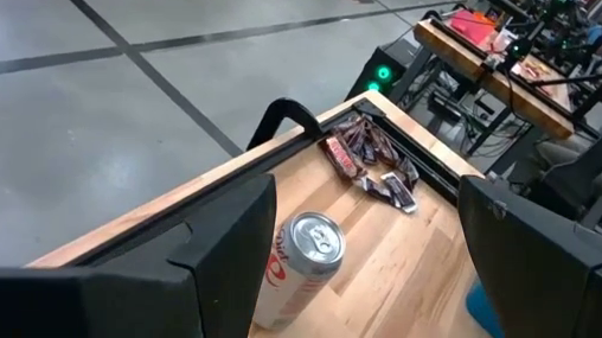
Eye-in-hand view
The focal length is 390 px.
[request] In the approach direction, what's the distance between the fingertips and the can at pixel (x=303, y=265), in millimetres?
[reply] 170
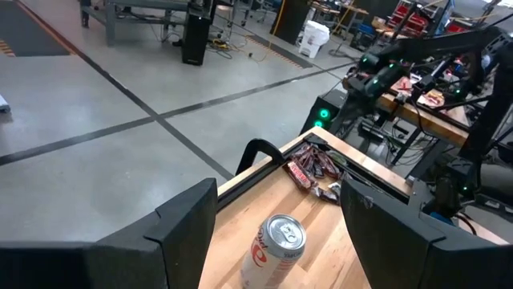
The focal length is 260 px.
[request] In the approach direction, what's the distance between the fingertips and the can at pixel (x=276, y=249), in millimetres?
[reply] 161
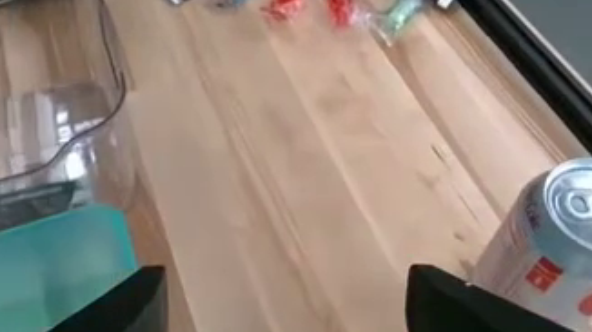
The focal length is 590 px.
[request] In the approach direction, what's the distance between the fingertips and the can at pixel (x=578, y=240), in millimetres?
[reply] 142
